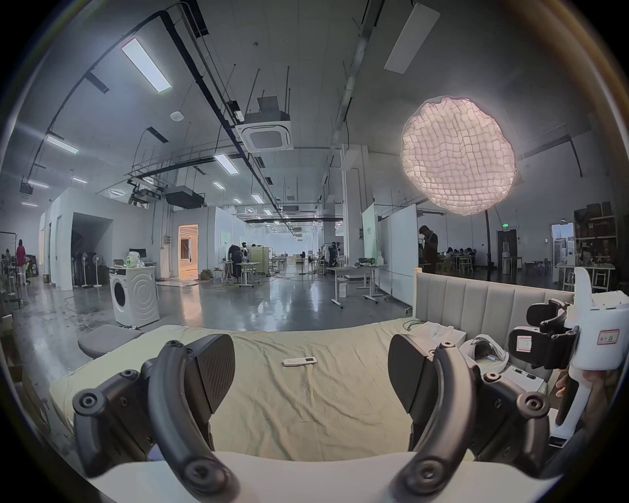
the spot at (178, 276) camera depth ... 622.1 cm
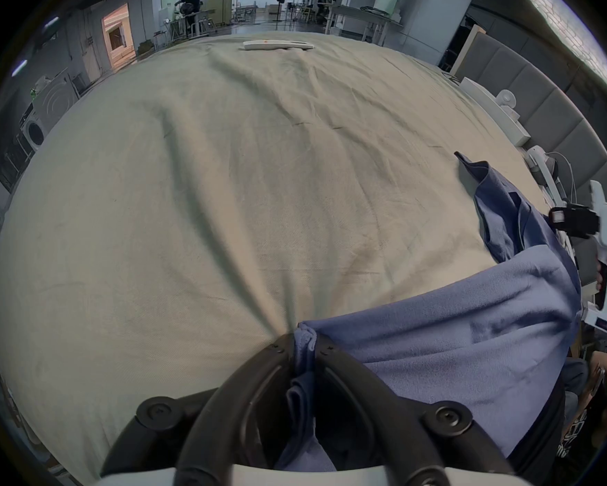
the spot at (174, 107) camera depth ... 15.5 cm
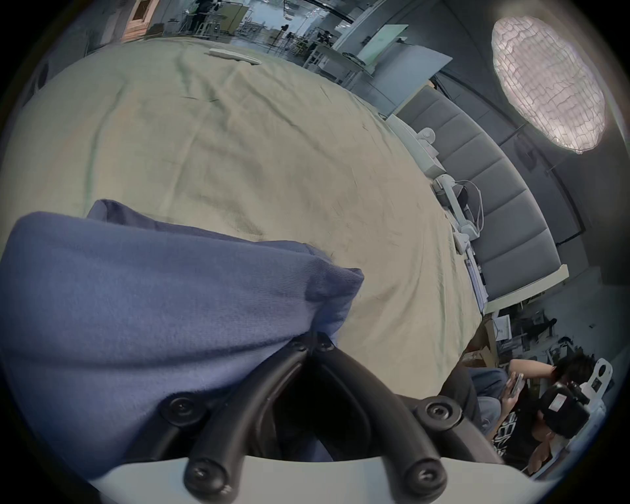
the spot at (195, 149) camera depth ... 11.9 cm
